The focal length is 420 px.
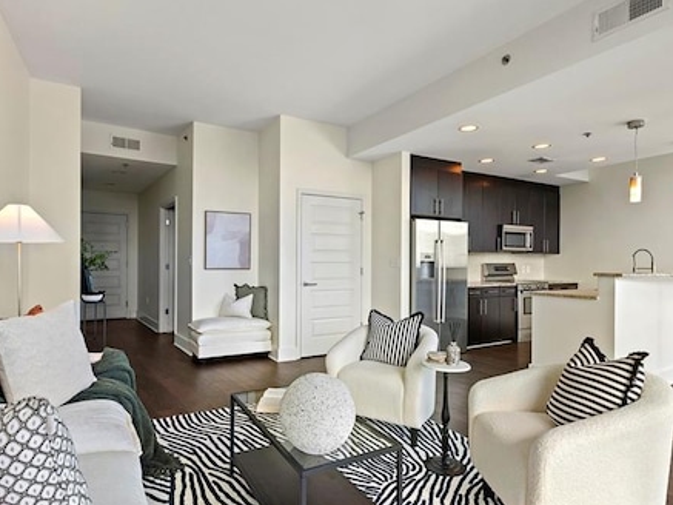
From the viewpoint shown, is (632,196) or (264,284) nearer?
(632,196)

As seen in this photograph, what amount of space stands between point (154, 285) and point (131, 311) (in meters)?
1.69

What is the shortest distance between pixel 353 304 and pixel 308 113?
2.37 metres

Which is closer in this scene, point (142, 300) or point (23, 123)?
point (23, 123)

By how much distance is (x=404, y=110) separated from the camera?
4.31 meters

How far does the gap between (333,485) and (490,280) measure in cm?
547

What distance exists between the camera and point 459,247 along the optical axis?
215 inches

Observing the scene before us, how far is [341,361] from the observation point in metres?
2.93

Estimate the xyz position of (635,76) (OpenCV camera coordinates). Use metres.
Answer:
(2.03, -1.20, 2.99)

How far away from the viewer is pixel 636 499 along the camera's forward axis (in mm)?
1544

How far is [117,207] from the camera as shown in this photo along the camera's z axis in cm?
810

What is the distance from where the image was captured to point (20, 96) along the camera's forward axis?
11.2 ft

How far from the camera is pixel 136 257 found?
829 centimetres

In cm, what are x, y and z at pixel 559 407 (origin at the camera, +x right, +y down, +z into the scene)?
(96, 67, 184)

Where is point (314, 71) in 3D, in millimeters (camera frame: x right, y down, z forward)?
(-199, -1568, 3671)

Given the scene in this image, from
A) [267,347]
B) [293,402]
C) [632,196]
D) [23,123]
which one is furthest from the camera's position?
[267,347]

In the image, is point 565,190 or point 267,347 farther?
point 565,190

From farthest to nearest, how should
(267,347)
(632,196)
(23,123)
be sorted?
1. (267,347)
2. (632,196)
3. (23,123)

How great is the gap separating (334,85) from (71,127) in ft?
8.46

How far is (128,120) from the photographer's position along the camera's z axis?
499 cm

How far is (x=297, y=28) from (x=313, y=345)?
3.43 meters

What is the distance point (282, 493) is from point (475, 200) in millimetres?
5376

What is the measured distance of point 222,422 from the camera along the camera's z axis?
2895mm
